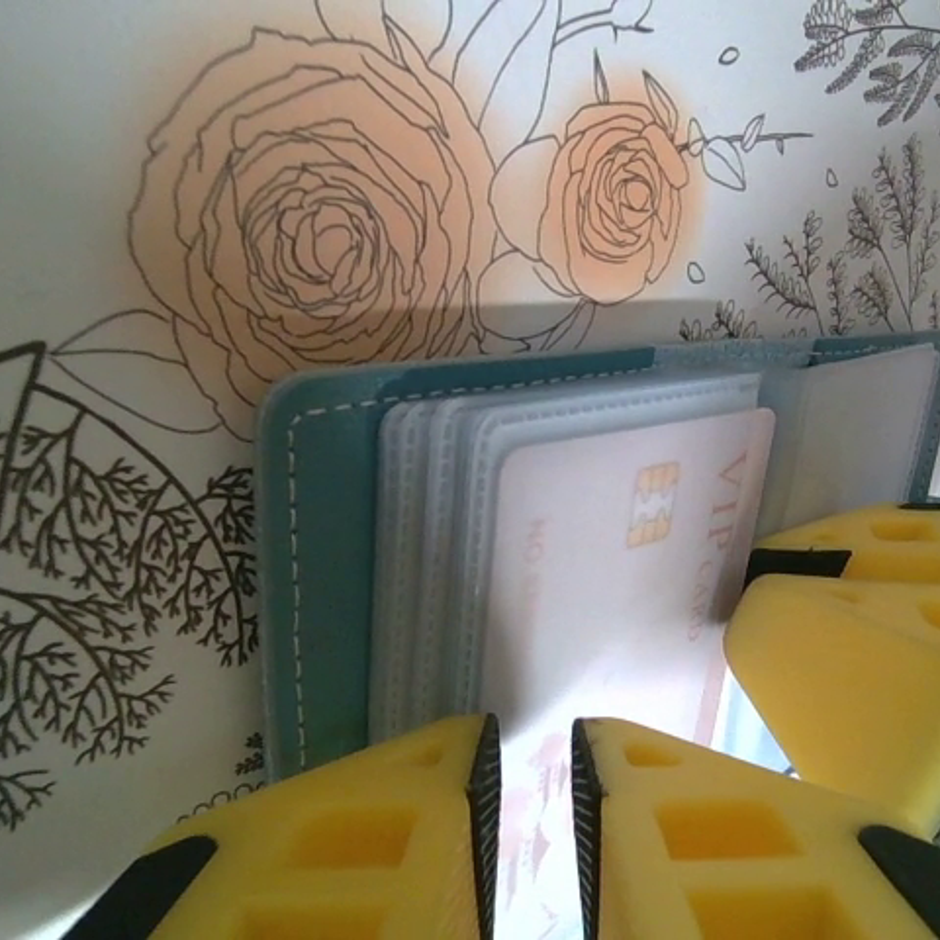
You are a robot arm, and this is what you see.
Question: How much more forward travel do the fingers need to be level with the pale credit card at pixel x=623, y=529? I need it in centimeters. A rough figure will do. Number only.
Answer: 2

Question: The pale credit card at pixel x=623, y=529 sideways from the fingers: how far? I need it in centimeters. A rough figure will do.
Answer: right: 1

